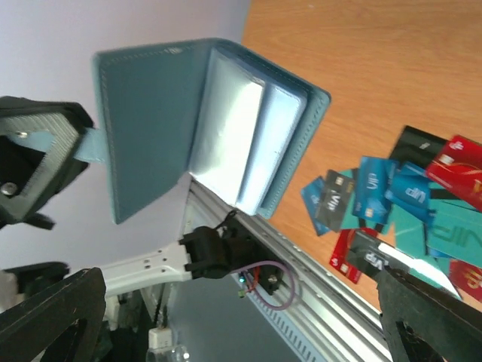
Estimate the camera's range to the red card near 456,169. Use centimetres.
roughly 32.1cm
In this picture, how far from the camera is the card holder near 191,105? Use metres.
roughly 0.181m
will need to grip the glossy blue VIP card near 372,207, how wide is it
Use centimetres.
roughly 4.1cm
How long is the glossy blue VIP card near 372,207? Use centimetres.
roughly 8.5cm
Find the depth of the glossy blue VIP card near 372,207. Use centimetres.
roughly 40.2cm
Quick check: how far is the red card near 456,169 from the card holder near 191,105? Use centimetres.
roughly 30.3cm
